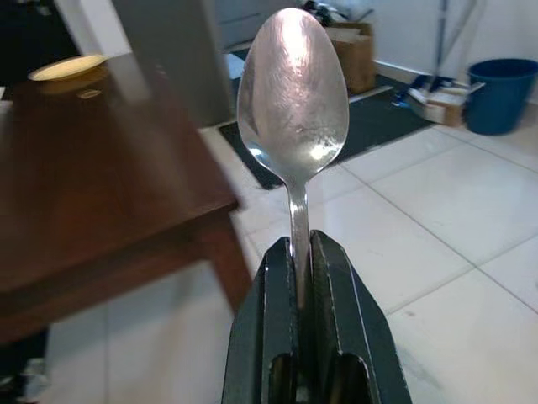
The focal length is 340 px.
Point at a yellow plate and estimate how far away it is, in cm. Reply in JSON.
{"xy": [76, 66], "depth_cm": 94.9}
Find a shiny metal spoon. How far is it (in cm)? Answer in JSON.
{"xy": [292, 103], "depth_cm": 11.9}
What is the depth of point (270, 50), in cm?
12.1
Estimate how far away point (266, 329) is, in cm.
7.0
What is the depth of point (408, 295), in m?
0.946
